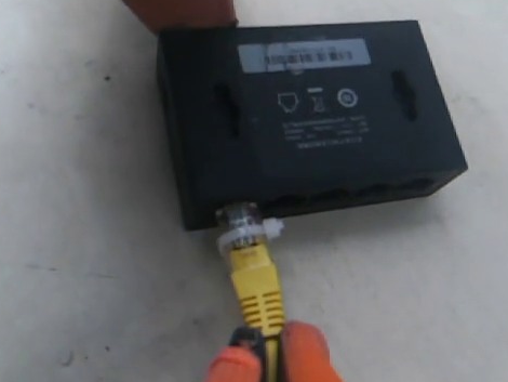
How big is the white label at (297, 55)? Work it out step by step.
Physical span: about 4.0 cm
Edges: (239, 59), (368, 51)
Span in pixels = sqrt((368 - 239)^2 + (59 - 51)^2) = 129 px
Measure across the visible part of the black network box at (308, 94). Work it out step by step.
Physical span: about 5.5 cm
Edges: (298, 27), (325, 210)
Span in pixels = sqrt((325 - 298)^2 + (210 - 27)^2) = 185 px
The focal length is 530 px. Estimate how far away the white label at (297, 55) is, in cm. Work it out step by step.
Distance = focal length * physical span / span in pixels = 530 * 4.0 / 129 = 16.4 cm
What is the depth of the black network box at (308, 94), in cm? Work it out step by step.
Distance = focal length * physical span / span in pixels = 530 * 5.5 / 185 = 15.8 cm
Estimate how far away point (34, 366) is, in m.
0.134
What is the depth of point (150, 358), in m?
0.141
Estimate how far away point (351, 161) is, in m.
0.149
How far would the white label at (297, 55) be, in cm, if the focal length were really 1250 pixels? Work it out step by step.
Distance = focal length * physical span / span in pixels = 1250 * 4.0 / 129 = 38.8 cm
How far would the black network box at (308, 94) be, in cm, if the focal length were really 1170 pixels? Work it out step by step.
Distance = focal length * physical span / span in pixels = 1170 * 5.5 / 185 = 34.8 cm
